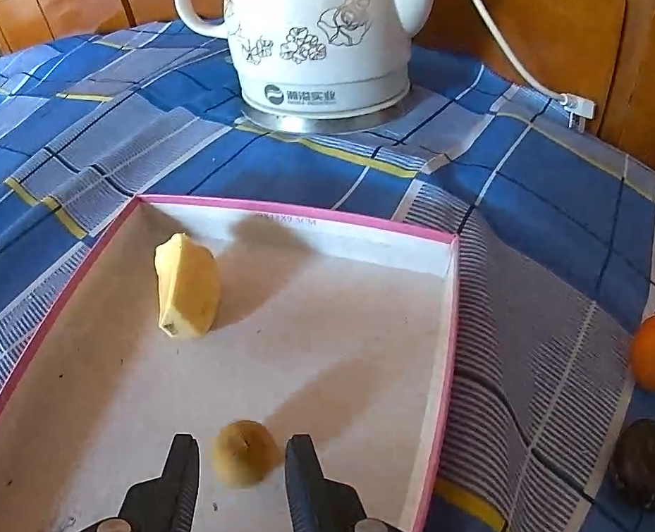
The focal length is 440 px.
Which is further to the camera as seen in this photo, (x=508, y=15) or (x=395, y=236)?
(x=508, y=15)

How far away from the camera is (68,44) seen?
62.7 centimetres

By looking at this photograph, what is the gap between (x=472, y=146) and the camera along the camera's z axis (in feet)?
1.045

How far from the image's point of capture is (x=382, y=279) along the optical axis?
226 mm

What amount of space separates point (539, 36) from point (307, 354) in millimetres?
382

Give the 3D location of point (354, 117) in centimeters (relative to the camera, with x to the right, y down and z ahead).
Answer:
(2.4, -11.7, 32.8)

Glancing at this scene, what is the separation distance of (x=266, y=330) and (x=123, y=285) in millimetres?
90

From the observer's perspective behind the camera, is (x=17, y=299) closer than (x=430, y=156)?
Yes

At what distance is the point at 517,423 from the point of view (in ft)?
0.559

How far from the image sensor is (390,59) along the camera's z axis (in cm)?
30.4

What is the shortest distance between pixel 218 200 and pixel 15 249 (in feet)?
0.514

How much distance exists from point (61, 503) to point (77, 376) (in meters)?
0.068

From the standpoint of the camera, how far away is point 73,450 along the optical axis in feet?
0.537

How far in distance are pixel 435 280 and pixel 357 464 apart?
0.337 feet

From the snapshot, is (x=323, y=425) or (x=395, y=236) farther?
(x=395, y=236)

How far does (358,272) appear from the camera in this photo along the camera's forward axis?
0.753ft

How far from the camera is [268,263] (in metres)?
0.236

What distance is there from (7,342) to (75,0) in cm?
84.4

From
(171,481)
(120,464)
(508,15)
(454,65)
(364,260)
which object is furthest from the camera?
(454,65)

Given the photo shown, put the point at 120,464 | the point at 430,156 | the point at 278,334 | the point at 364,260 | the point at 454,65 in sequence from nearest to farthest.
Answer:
the point at 120,464, the point at 278,334, the point at 364,260, the point at 430,156, the point at 454,65

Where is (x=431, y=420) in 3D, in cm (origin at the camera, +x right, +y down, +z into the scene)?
(4.3, 5.9, 16.1)

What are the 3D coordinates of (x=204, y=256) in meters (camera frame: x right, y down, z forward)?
(-0.060, -0.005, 0.205)

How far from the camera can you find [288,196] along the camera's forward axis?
277 mm
